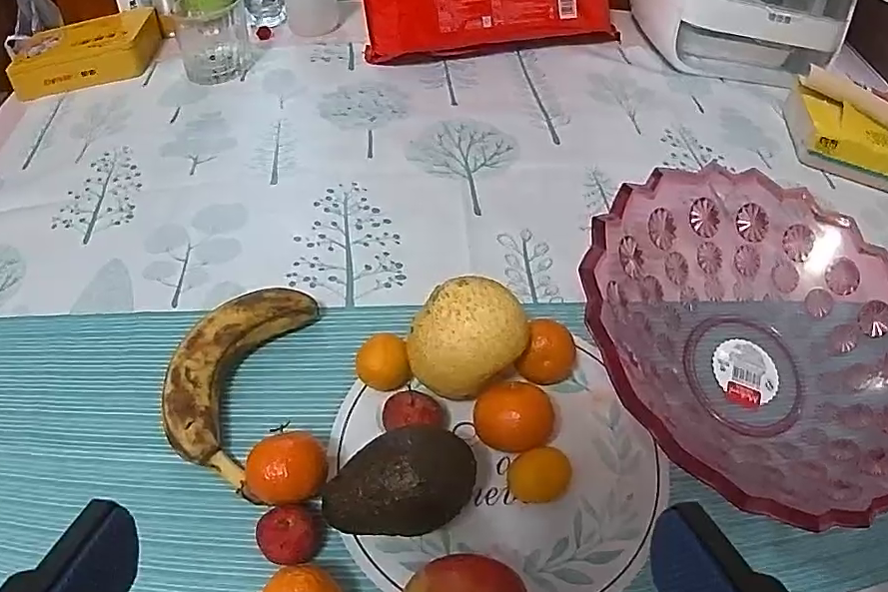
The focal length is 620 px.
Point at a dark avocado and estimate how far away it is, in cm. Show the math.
Location: (399, 481)
Endpoints: (325, 484), (477, 478)
Size in the image = sqrt((477 - 325)**2 + (484 - 478)**2) = 152 px
Real size ~ 8.0 cm
Depth = focal length * real size / size in the image = 620 * 8.0 / 152 = 32.6 cm
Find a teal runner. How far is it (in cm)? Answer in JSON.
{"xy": [12, 416], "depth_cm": 37.9}
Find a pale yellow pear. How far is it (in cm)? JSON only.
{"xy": [468, 336], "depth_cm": 33.2}
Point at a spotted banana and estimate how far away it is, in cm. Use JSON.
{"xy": [217, 371], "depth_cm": 37.4}
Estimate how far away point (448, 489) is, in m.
0.31
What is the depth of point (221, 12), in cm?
56.0
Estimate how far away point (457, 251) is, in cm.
45.2
